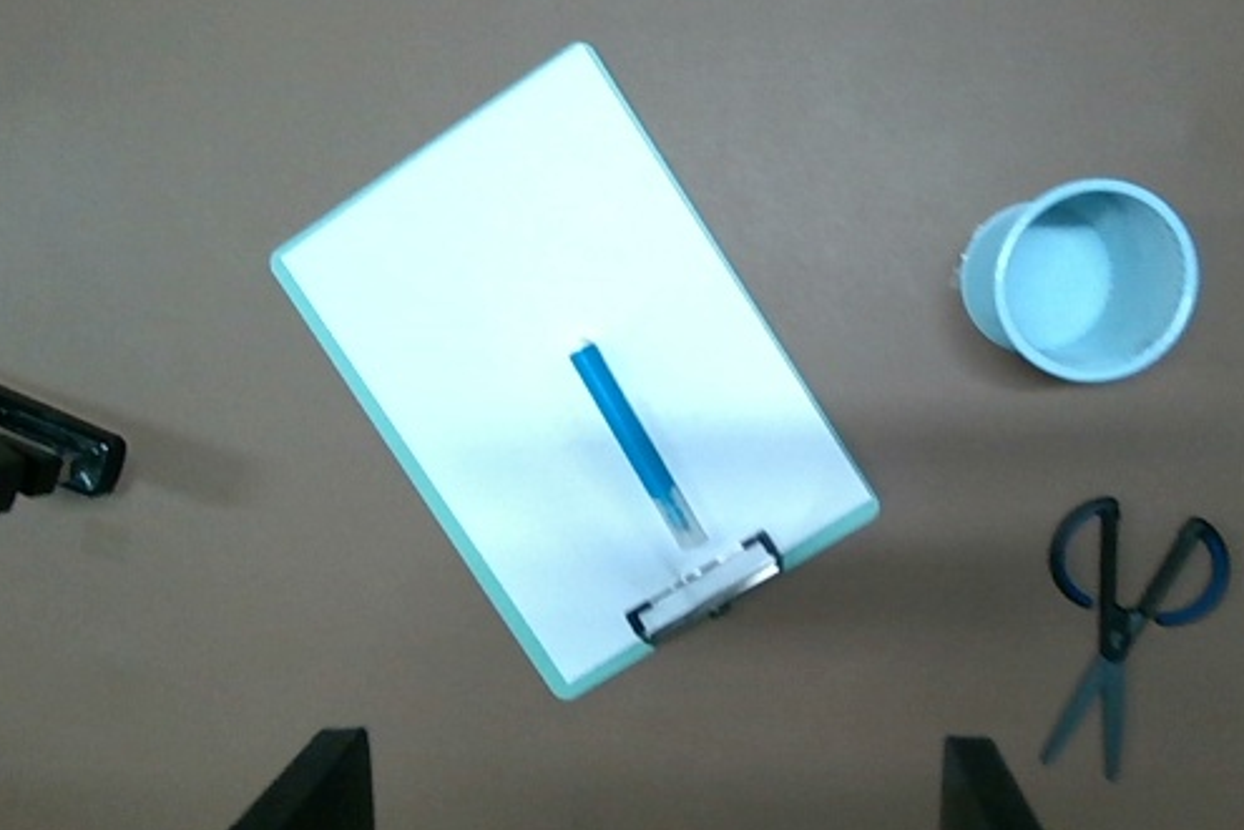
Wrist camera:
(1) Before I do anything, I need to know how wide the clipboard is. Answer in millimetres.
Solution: about 221 mm
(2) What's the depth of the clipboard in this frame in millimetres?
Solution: about 547 mm
